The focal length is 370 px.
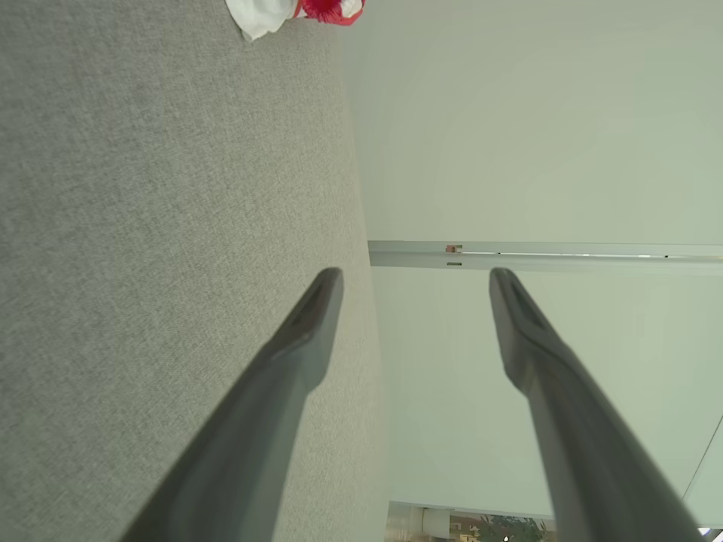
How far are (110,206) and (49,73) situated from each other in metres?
0.047

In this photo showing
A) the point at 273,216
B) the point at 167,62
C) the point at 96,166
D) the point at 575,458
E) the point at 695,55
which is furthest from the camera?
the point at 695,55

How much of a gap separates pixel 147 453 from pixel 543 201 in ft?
2.350

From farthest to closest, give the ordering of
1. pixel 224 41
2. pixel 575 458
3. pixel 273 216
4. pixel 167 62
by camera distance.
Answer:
pixel 273 216, pixel 224 41, pixel 167 62, pixel 575 458

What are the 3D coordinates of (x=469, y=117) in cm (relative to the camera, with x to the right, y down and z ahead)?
(20.2, -28.8, 66.5)

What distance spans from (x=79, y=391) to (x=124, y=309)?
0.107ft

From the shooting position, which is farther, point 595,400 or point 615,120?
point 615,120

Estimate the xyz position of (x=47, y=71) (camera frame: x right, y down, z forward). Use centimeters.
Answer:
(-10.1, -6.4, 12.1)

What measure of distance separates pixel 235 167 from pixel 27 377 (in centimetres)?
12.8

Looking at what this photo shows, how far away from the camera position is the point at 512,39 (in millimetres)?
598

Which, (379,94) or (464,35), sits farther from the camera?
(379,94)

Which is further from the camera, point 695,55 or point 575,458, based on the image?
point 695,55

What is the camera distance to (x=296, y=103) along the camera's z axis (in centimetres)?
26.8

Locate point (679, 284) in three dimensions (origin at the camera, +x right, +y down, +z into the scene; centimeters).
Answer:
(65.3, 3.0, 68.2)

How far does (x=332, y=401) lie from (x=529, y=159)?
1.861 feet

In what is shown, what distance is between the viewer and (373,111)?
711 mm

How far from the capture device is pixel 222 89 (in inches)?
7.63

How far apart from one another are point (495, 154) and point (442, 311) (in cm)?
36.2

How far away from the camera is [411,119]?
0.692m

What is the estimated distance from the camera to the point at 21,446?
0.130 meters

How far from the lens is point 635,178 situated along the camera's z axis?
2.046 feet

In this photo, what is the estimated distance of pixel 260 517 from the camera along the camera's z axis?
6.5cm

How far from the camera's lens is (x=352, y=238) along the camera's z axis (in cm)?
39.8
